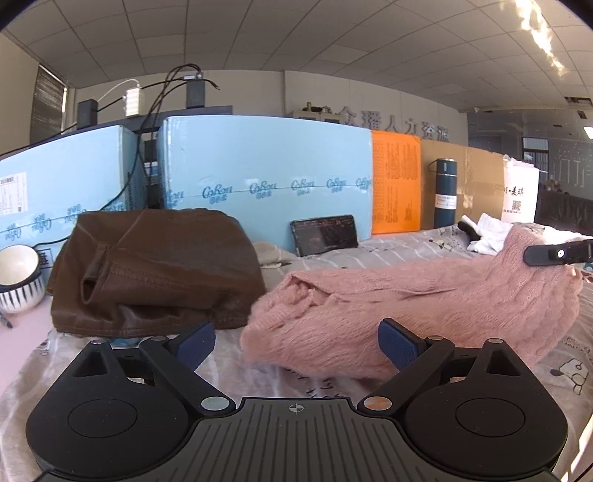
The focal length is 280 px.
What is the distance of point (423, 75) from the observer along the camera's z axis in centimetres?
345.3

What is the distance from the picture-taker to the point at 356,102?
4.21 m

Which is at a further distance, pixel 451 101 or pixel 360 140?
pixel 451 101

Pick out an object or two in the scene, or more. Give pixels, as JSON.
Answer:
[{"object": "pink sweater", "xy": [408, 297]}, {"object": "bed sheet", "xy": [389, 248]}]

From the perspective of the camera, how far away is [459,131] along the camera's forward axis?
16.791 ft

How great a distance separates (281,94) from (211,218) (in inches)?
166.87

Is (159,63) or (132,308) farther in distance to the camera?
(159,63)

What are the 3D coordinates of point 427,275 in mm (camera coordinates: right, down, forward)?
(183, 28, 360)

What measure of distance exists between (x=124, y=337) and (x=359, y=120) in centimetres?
491.4

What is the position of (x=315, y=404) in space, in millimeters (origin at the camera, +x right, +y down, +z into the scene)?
(4, 36, 61)

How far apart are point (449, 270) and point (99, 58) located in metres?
3.94

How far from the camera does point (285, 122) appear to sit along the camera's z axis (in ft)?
1.59

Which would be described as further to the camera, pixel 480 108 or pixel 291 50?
pixel 480 108

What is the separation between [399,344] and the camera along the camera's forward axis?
0.11 meters

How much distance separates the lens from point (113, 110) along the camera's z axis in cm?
293.8

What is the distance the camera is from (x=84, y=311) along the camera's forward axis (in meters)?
0.21

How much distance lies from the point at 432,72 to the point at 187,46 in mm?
3585

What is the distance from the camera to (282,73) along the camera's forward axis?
371.2cm
